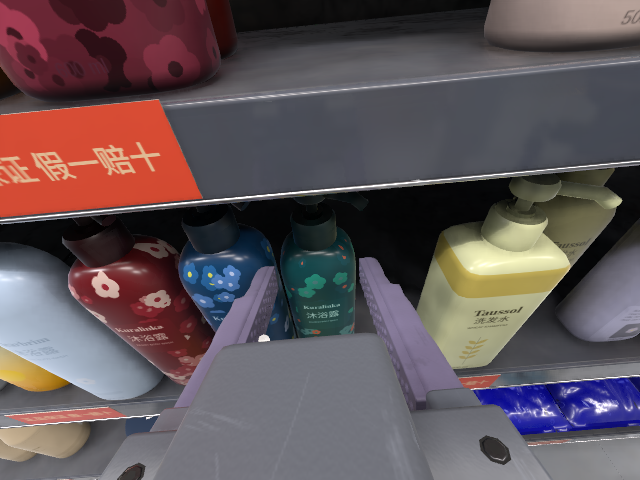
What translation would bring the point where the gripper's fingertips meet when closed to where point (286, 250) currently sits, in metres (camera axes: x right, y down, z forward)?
(-0.025, -0.014, 0.036)

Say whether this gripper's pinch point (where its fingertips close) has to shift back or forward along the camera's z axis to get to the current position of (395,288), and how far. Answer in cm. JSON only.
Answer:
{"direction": "back", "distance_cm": 4.4}

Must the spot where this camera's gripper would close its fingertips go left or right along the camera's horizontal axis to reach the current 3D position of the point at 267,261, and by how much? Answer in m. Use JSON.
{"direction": "left", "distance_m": 0.039}

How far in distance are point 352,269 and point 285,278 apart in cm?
5.4

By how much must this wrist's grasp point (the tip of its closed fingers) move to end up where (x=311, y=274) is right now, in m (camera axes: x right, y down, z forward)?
(-0.005, 0.005, 0.031)

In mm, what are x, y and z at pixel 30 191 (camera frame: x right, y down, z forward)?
(-125, -21, 112)

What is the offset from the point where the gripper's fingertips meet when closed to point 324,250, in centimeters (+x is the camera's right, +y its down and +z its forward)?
(0.5, -1.4, 2.7)

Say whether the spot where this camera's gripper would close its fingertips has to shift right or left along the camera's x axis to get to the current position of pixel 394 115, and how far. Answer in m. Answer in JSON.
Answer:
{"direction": "right", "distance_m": 0.030}

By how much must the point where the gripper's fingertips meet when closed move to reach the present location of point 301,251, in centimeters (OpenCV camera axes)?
(-1.3, -1.3, 2.8)

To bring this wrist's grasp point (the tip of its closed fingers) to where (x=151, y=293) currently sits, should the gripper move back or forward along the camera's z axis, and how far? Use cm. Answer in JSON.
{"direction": "forward", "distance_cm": 2.2}

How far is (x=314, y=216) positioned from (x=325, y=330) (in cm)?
12.5

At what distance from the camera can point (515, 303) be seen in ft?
0.668

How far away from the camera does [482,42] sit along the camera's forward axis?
141mm

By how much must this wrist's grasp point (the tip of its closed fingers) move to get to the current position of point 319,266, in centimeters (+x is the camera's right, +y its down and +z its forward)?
(0.1, -0.2, 2.8)

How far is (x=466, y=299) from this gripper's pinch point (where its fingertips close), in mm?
120

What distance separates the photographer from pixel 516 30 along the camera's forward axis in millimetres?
107

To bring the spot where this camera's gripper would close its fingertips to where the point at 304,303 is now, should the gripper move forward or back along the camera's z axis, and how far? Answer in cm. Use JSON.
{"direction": "forward", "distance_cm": 5.5}

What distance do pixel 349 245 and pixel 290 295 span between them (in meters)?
0.067

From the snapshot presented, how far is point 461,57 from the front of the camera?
0.114 m

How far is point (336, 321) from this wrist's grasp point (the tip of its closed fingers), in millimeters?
95
